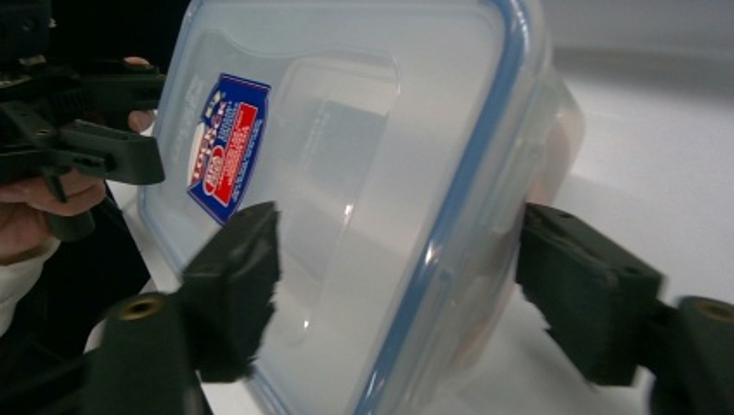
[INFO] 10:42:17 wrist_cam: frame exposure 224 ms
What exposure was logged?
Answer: 224 ms
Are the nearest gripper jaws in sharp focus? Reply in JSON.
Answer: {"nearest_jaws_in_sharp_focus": false}
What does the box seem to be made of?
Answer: It seems to be made of clear plastic.
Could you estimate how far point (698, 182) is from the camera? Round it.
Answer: About 12 cm.
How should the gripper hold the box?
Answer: Grip it firmly but gently on opposite sides, so that it neither slips nor gets squeezed out of shape.
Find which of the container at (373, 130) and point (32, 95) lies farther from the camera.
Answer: That would be point (32, 95).
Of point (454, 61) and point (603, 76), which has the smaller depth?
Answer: Point (454, 61) is closer to the camera.
